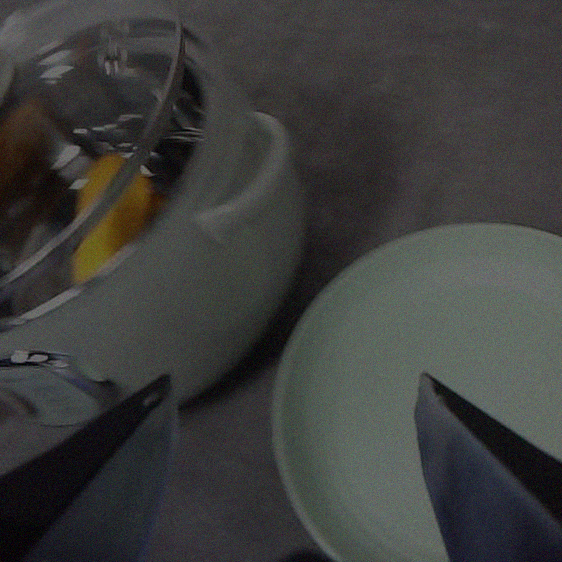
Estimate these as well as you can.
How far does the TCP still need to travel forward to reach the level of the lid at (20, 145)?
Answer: Roughly 0.306 meters
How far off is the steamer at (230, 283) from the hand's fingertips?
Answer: Roughly 0.212 meters
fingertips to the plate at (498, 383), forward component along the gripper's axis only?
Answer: Roughly 0.168 meters
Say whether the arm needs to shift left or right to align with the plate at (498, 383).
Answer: Right
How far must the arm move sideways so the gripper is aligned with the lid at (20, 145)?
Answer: 0.182 meters left
